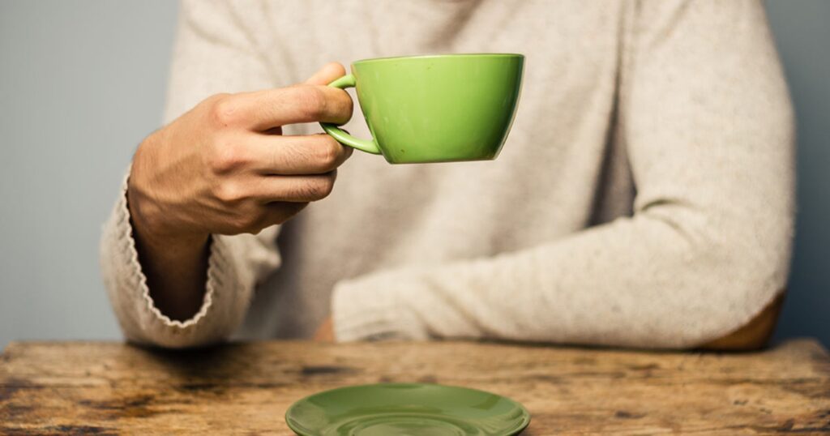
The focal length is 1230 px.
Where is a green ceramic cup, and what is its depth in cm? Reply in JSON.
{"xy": [435, 105], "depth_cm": 72.4}
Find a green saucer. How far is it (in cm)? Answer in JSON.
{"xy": [407, 412], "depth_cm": 78.3}
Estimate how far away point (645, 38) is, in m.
1.121
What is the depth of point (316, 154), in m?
0.746
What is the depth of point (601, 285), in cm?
101.9
